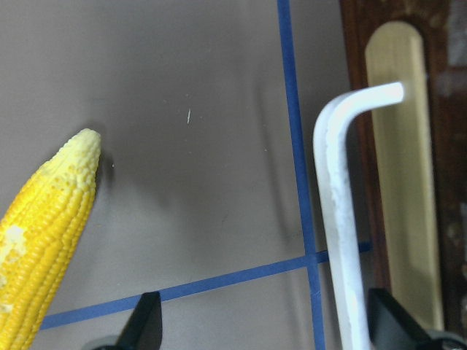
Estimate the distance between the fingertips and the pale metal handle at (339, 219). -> roughly 6.1 cm
